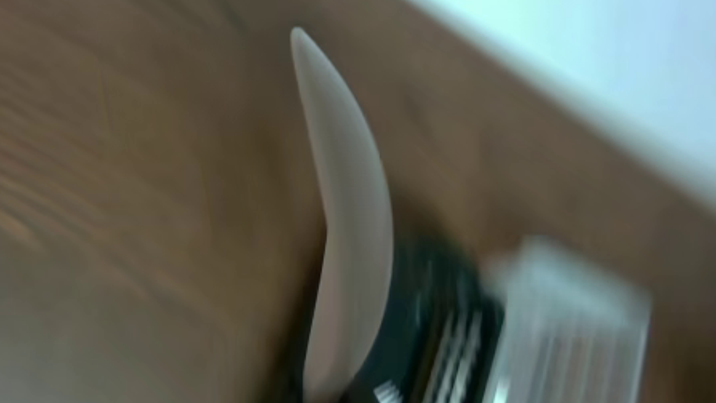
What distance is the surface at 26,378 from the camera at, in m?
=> about 0.31 meters
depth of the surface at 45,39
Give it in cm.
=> about 35 centimeters
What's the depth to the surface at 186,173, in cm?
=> about 38 centimeters
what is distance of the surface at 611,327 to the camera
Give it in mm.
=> about 436 millimeters
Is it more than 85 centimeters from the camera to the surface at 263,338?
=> no
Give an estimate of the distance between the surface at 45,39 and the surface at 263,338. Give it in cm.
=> about 27 centimeters
